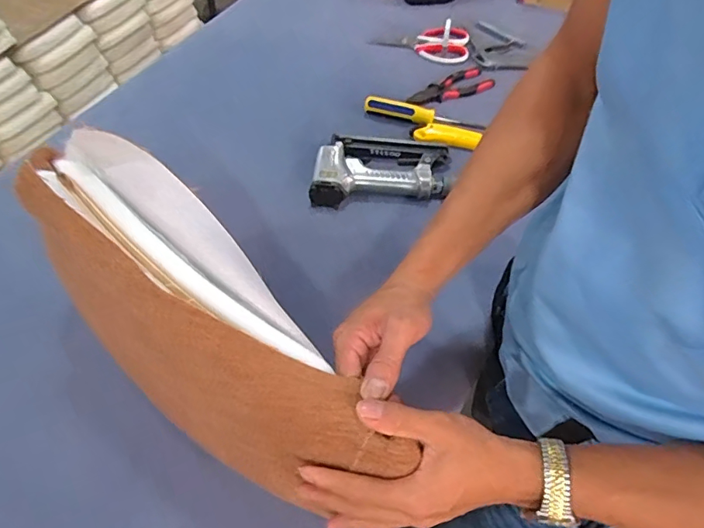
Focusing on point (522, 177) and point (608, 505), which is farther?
point (522, 177)

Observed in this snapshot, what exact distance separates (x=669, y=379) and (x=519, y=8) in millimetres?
918

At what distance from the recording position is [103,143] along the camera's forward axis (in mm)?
414

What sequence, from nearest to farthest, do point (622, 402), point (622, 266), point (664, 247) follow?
point (664, 247) → point (622, 266) → point (622, 402)

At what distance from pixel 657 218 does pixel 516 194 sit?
0.493ft

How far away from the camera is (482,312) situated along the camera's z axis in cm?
59.0

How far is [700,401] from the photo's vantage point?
280 millimetres

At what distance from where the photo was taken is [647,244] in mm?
266

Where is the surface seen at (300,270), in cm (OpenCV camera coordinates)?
(-7.1, 0.9, 64.9)

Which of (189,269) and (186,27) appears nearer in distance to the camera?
(189,269)

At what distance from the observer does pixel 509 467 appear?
1.082ft

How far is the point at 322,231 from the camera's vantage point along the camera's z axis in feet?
2.23

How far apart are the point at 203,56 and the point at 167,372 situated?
28.70 inches

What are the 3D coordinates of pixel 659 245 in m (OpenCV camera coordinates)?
(0.163, -0.010, 0.258)

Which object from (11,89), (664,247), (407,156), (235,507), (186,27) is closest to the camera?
(664,247)

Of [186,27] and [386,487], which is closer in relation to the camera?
[386,487]

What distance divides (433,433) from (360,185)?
1.389 feet

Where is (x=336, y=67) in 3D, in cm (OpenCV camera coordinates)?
(-3.0, -38.0, 93.3)

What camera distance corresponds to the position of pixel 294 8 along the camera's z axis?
1.00m

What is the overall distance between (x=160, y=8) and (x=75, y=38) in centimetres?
36.5

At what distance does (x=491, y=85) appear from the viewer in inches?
32.69

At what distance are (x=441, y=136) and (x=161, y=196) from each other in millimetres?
484

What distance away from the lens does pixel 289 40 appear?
3.081 ft
